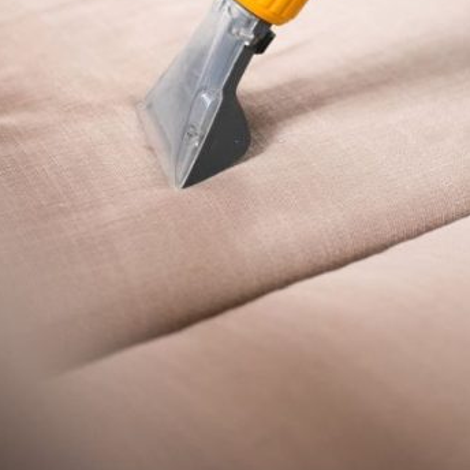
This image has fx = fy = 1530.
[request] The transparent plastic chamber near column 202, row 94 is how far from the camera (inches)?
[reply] Approximately 34.9 inches.
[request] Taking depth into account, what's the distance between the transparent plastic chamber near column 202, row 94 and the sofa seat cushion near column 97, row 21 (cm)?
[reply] Best guess: 18.3 centimeters.
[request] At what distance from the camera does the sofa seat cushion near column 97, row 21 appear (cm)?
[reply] That's 104.8 centimeters.
